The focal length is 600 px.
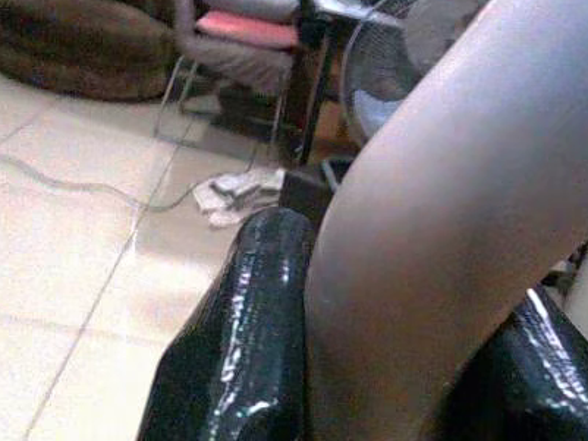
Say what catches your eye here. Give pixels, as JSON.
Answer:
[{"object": "dustpan handle", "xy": [490, 185]}]

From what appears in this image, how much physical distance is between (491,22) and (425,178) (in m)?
0.018

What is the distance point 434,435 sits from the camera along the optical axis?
0.237ft

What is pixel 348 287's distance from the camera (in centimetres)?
6.2

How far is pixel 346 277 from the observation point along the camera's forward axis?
0.061 m

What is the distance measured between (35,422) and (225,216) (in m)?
0.757

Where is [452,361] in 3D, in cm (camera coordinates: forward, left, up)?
(6.3, -1.6, -1.5)

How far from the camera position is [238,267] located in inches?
2.84

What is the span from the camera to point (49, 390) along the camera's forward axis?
1.040 metres

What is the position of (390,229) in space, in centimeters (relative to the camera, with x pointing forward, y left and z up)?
(5.8, -0.9, -0.1)

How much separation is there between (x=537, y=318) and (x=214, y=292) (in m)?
0.036

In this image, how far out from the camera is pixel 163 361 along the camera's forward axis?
2.50 inches

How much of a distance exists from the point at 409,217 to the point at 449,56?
18mm

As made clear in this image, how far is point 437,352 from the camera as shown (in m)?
0.062

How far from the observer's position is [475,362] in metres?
0.066
